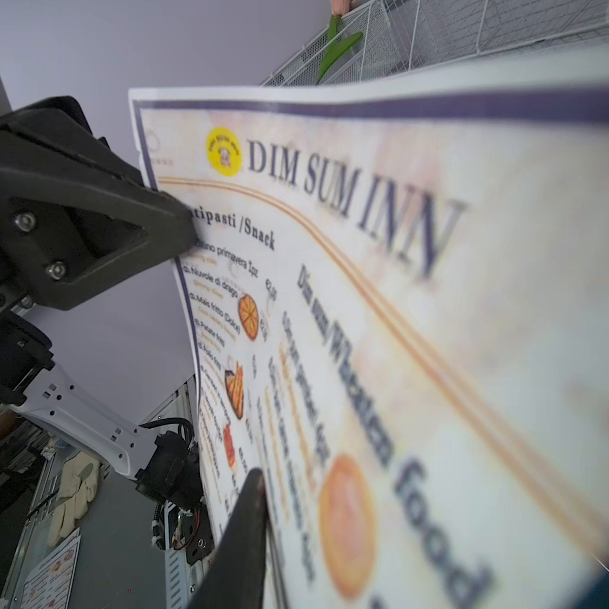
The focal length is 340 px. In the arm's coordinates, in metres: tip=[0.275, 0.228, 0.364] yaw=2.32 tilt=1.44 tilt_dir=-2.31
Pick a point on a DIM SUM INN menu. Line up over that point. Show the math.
DIM SUM INN menu: pixel (471, 273)
Where the gripper would land: (278, 490)
Offset right in the picture: about 0.061 m
Offset up in the picture: about -0.011 m, ignoring height (the point only appears above the landing spot because of the viewpoint)
Picture right, in the arm's axes = (cos(yaw), sin(yaw)) = (cos(2.32), sin(2.32)) = (-0.681, 0.732)
Picture up, in the arm's axes = (-sin(yaw), cos(yaw)) = (-0.732, -0.681)
Move = offset right * picture right + offset up * picture up = 0.061 * (-0.681, 0.732) + (-0.011) * (-0.732, -0.681) = (-0.033, 0.052) m
Goal = tip + move = (0.275, 0.228) + (-0.033, 0.052) = (0.242, 0.280) m
Distance to move = sqrt((-0.033)^2 + 0.052^2) = 0.062 m
Lined up before the move (within 0.02 m)? 0.062 >= 0.02, so no
